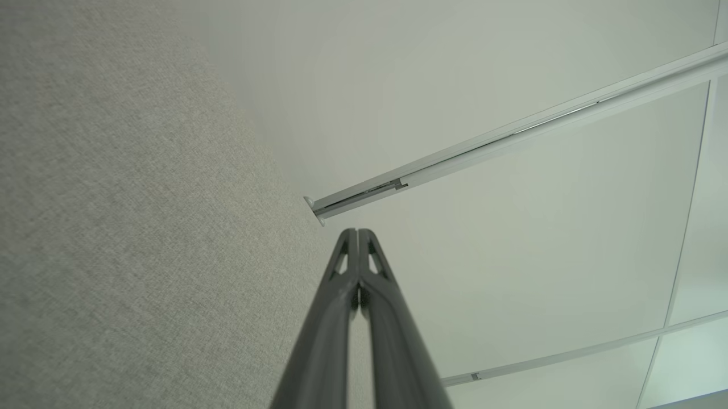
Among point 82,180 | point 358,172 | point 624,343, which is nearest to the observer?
point 82,180

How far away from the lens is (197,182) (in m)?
0.218

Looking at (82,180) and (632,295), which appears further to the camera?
(632,295)

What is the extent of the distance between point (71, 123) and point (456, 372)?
55.51 inches

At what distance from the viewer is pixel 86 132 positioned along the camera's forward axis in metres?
0.151

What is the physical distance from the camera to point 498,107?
0.648m

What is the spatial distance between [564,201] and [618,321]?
659 millimetres

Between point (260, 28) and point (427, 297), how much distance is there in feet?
2.943

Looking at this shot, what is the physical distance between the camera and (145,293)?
0.493ft

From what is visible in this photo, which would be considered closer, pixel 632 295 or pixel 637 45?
pixel 637 45

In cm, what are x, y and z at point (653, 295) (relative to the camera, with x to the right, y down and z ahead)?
(105.6, 28.2, 96.1)

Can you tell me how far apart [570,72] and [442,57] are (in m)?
0.295

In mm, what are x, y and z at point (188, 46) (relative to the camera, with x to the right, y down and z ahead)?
(-186, -184, 288)

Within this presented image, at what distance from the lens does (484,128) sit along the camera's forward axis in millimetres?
674

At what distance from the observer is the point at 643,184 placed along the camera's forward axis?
741 mm

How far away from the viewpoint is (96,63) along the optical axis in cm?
17.2

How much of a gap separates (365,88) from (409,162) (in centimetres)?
20.7

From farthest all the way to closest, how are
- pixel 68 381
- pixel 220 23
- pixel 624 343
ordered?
pixel 624 343
pixel 220 23
pixel 68 381

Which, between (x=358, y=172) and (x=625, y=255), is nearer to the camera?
(x=358, y=172)

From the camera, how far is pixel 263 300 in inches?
9.29

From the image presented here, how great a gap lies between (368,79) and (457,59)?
19.6 centimetres

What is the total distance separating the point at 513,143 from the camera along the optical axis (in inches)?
27.20

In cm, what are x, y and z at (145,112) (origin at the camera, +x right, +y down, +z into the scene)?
(-15.7, -7.6, 19.5)
